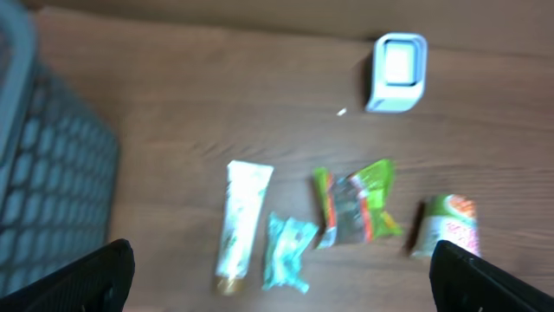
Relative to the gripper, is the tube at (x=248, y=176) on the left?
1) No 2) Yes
2

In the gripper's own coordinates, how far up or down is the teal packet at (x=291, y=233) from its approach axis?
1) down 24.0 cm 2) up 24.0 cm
1

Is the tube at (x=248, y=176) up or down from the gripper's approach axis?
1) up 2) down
2

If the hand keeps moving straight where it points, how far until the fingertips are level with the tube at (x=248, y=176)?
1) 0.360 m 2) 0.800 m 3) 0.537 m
1

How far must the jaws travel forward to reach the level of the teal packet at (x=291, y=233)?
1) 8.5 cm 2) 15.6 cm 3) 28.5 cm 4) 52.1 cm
3

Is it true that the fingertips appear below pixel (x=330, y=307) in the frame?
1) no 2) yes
1

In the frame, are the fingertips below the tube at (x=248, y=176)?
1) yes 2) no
1

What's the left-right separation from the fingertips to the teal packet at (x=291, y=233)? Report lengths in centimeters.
Right 2.0 cm.

